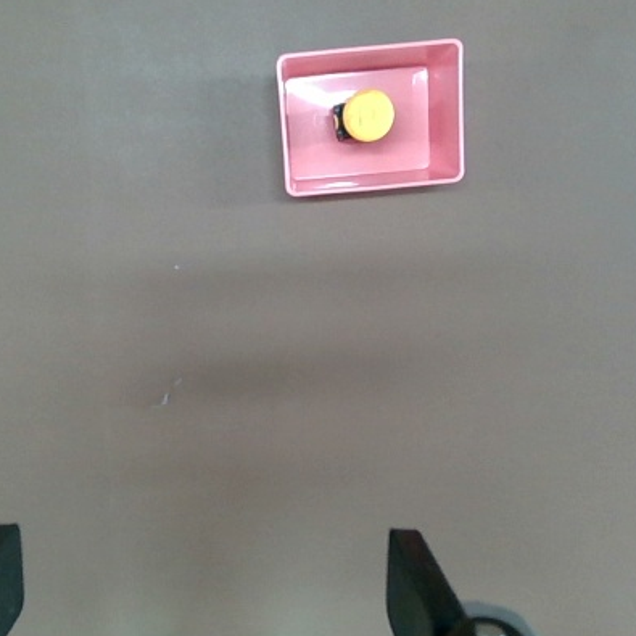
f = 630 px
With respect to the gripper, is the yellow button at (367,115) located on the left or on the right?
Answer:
To bring the tool in line with the yellow button at (367,115), nudge it right.
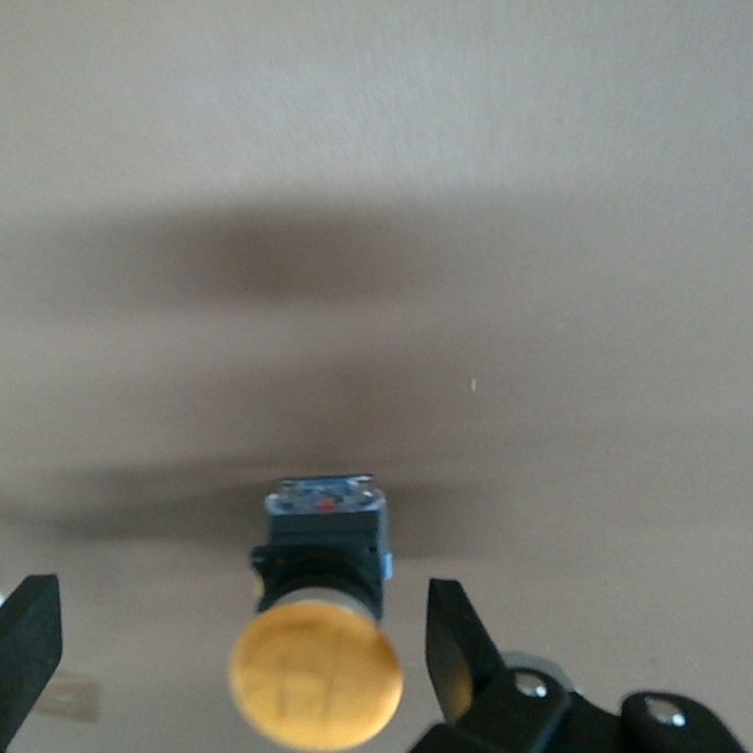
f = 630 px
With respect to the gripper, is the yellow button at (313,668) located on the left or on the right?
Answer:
To bring the tool in line with the yellow button at (313,668), nudge it right.
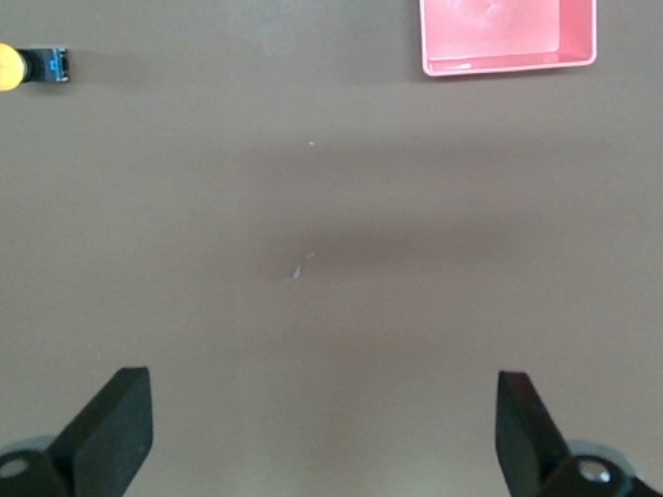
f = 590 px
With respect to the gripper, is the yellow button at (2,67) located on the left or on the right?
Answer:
To bring the tool in line with the yellow button at (2,67), nudge it left.
